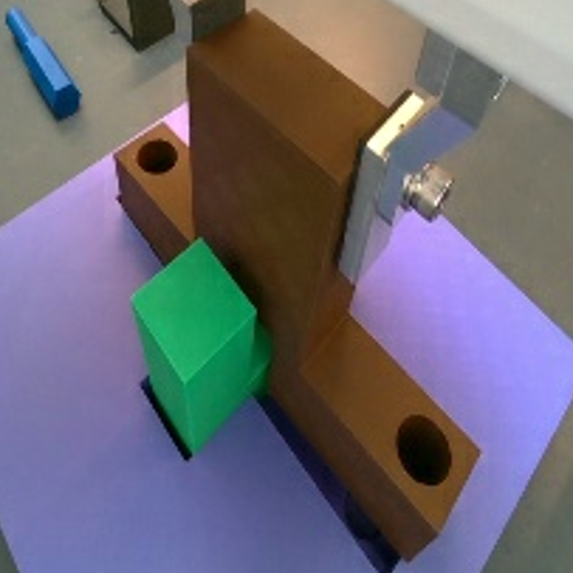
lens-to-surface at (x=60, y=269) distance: 20cm
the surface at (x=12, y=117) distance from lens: 31cm
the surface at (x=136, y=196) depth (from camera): 21cm
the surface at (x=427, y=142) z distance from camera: 10cm
